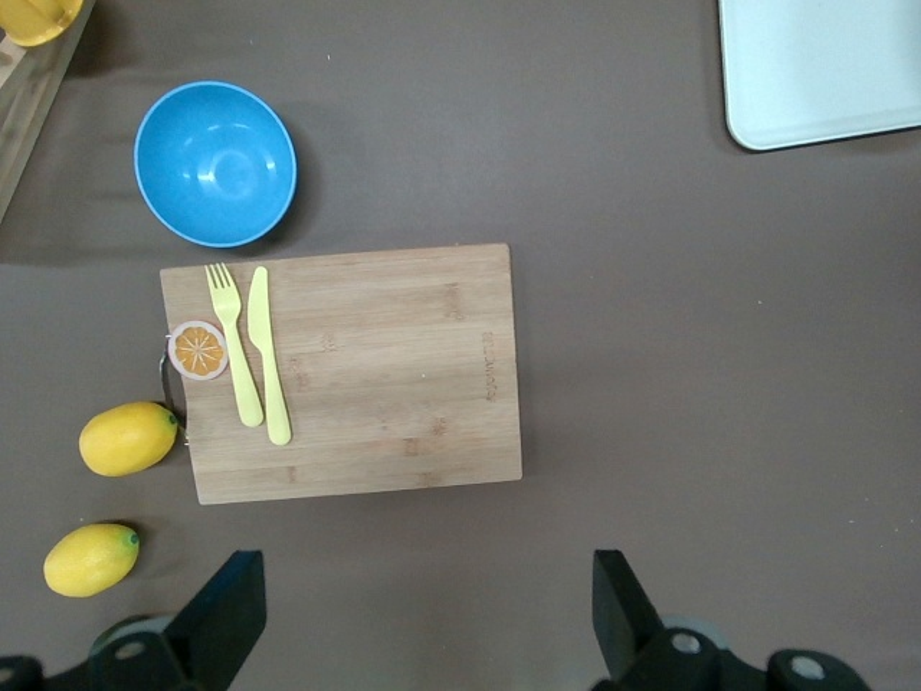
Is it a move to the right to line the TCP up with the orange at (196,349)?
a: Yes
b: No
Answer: b
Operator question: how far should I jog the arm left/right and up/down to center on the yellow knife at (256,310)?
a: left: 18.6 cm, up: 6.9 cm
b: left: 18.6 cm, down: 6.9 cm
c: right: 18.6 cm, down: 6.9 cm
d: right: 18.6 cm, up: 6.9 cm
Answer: a
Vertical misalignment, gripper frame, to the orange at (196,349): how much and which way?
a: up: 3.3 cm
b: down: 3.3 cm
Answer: a
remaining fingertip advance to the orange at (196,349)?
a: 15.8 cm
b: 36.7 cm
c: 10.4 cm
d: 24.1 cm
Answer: b
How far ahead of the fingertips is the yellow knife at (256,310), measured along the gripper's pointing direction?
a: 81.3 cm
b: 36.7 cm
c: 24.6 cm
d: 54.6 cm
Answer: b
